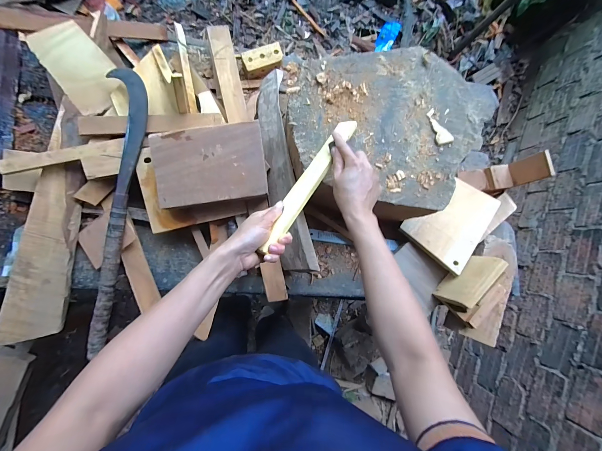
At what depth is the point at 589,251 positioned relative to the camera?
95.6 centimetres

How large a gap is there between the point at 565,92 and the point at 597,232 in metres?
0.751

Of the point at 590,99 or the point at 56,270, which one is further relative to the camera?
the point at 590,99

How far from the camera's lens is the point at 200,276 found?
333 mm

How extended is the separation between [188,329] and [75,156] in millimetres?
494

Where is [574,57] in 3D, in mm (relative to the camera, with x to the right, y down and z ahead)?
(1314, -806, 1249)

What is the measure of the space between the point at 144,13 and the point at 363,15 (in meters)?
1.085

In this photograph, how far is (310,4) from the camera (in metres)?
1.346

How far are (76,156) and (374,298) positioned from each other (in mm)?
656

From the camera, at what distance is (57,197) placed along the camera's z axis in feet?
1.902

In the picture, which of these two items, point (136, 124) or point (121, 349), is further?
point (136, 124)

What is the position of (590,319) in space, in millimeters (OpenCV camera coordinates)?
(988, 321, 887)

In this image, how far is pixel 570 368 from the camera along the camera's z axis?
0.893m

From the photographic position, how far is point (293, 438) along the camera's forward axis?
0.642ft

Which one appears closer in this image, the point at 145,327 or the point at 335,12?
the point at 145,327

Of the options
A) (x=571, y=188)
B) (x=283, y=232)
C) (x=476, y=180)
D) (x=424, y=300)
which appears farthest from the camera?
(x=571, y=188)

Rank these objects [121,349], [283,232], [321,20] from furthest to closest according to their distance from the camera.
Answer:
1. [321,20]
2. [283,232]
3. [121,349]

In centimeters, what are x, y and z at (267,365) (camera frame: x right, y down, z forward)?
(-5.3, 22.4, 41.7)

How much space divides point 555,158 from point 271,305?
4.853 ft

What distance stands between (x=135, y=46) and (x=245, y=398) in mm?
847

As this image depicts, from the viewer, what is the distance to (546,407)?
0.914m

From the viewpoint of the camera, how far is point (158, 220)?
588 mm

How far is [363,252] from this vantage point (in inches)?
14.94
